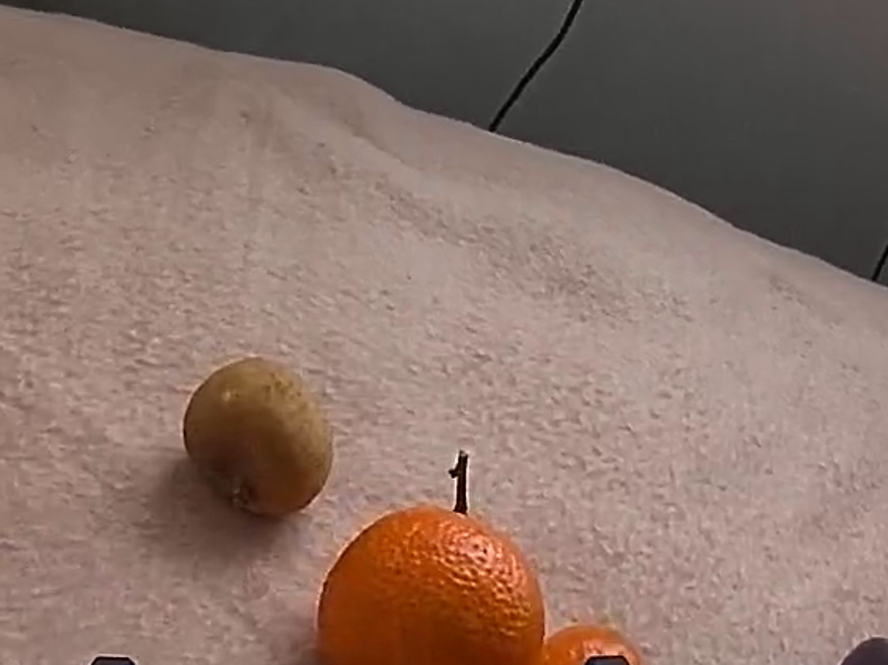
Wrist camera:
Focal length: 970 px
### How far back from the lens is the yellowish-brown fruit? (Unit: mm) Digits only.
170

### Give your best guess for how wide the yellowish-brown fruit is. (Unit: mm) Digits only.
24

